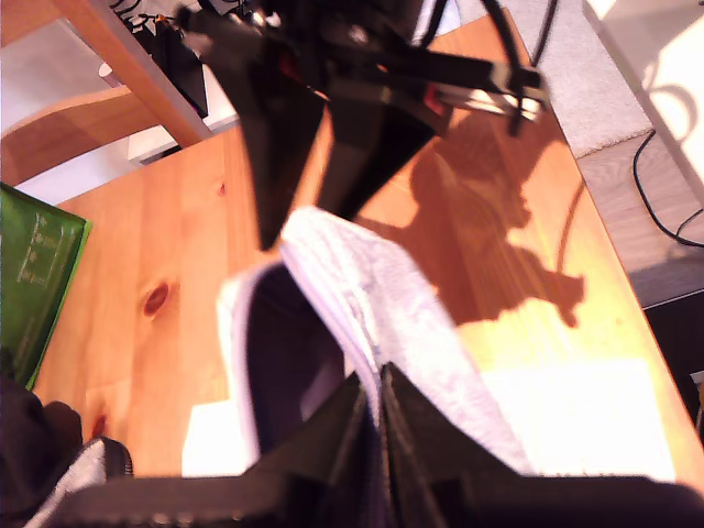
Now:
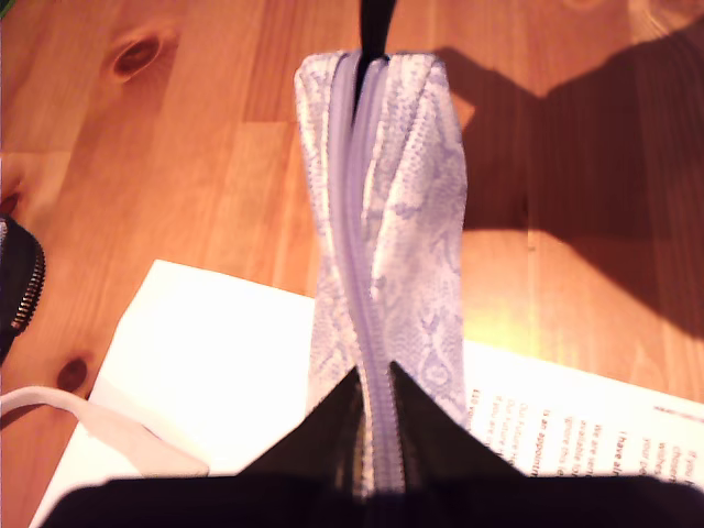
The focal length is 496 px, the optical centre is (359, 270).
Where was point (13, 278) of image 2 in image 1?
[115, 476]
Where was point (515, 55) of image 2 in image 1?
[383, 236]
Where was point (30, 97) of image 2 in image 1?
[96, 346]
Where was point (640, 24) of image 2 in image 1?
[452, 193]
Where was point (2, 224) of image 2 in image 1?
[100, 442]
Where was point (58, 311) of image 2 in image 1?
hidden
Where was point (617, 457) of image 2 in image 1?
hidden
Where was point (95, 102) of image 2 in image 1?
[137, 339]
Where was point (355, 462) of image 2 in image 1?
on the gripper
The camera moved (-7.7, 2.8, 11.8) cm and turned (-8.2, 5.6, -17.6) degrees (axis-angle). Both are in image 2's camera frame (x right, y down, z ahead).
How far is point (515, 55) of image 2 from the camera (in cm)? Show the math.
Same point in image 1: (383, 236)
Lens distortion: small
With the camera's turn undone = (383, 236) rotated by (8.2, -5.6, 17.6) degrees = (355, 166)
Shift in x = 355 - 515 = -160 px
Pixels from centre = 355 - 359 = -4 px
Depth = (focal length × move right - pixels from centre × move ahead) / shift = (496 × (-7.7) - (-4) × 11.8) / (-160) = (-3819.2 - (-47.2)) / (-160) = -3772 / (-160) = 23.6 cm
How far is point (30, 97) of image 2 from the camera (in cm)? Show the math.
Same point in image 1: (96, 346)
Lens distortion: small
With the camera's turn undone = (96, 346) rotated by (8.2, -5.6, 17.6) degrees = (30, 182)
Shift in y = 182 - 97 = 85 px
Pixels from centre = 182 - 270 = -88 px
Depth = (focal length × move down - pixels from centre × move ahead) / shift = (496 × 2.8 - (-88) × 11.8) / 85 = (1388.8 - (-1038.4)) / 85 = 2427.2 / 85 = 28.6 cm
